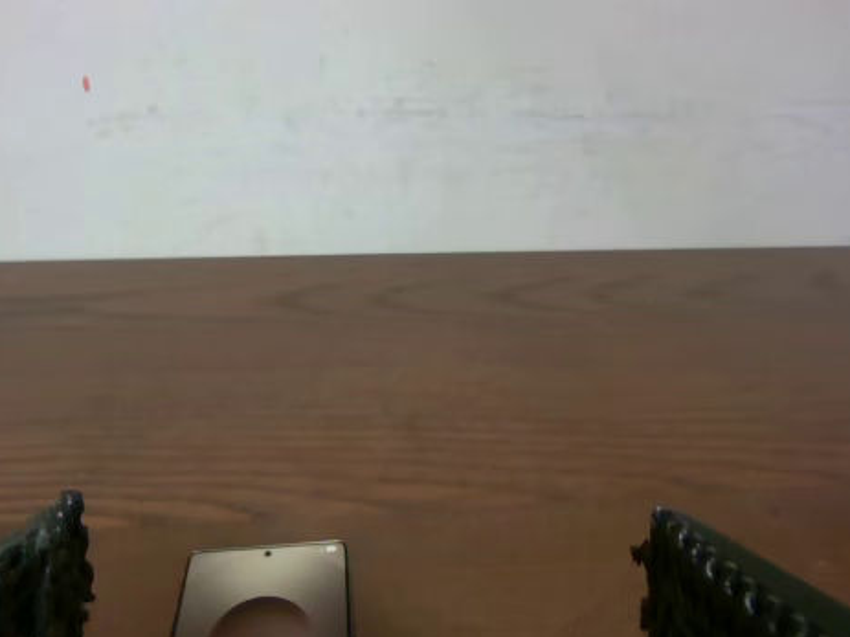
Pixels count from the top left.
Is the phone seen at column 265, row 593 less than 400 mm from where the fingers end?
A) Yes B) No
A
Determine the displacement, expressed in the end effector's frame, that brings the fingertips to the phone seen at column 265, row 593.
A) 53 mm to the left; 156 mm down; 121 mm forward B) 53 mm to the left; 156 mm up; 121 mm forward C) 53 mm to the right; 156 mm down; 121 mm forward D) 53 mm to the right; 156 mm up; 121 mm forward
A
